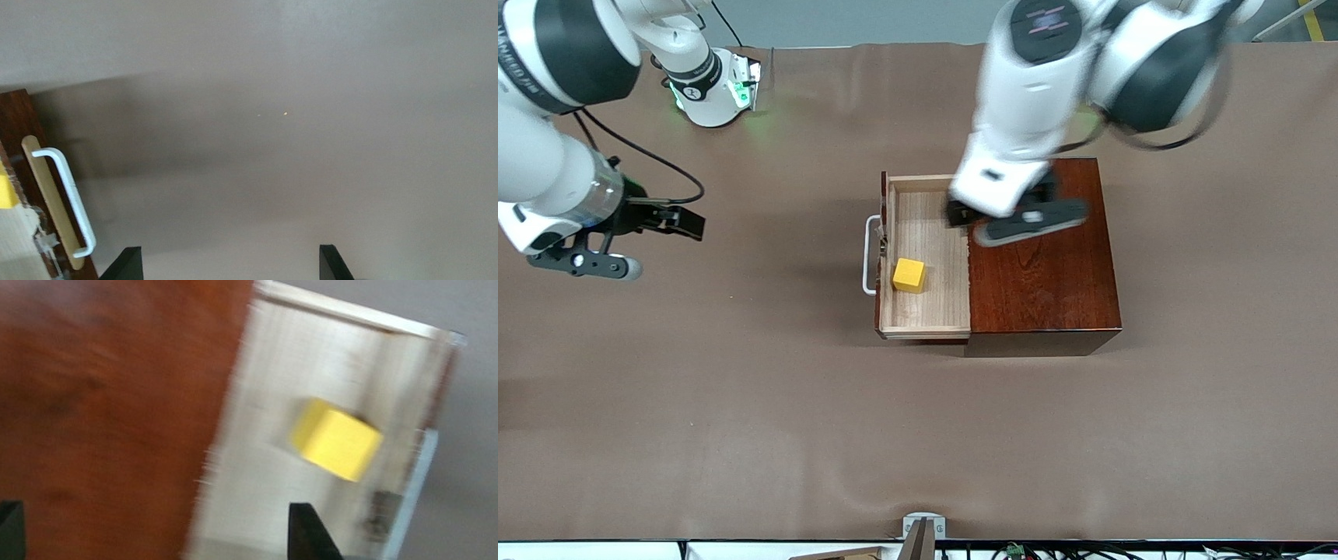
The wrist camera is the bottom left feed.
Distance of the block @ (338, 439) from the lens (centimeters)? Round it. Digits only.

40

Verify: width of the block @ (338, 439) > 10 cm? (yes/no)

No.

